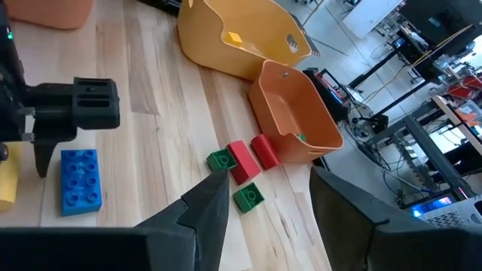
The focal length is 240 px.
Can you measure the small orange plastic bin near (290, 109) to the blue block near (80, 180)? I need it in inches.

Roughly 17.5 in

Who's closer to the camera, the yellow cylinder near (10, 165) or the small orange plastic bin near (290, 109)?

The yellow cylinder

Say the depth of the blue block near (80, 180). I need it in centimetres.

Roughly 24.2 cm

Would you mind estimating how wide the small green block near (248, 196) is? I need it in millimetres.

Roughly 38 mm

